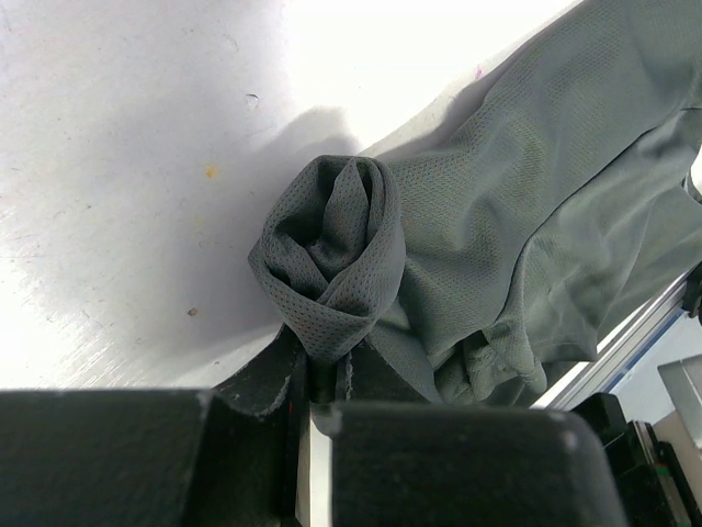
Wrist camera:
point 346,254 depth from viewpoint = 4.7 inches
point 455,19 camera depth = 5.1 inches
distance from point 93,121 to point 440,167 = 3.9 inches
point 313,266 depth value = 4.5 inches
